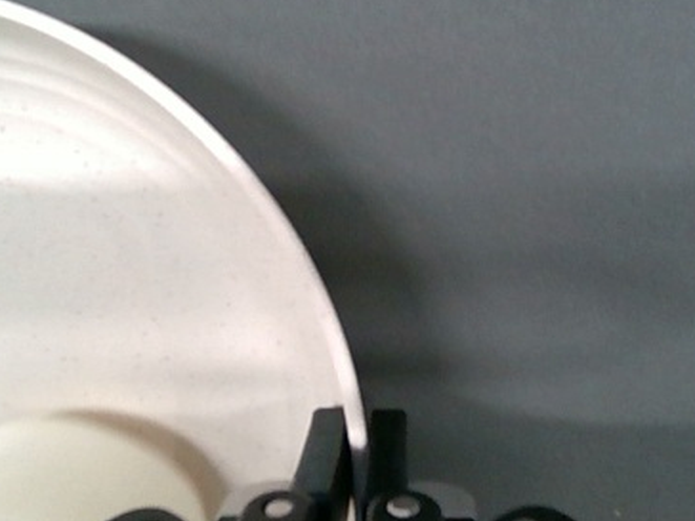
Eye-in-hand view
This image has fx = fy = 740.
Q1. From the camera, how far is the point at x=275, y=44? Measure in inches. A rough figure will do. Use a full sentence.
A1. Judging by eye, the point at x=275, y=44 is 6 in from the camera.

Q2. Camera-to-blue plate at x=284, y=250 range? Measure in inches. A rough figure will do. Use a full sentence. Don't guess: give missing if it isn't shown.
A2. missing

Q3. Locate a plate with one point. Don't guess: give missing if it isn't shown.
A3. x=8, y=279

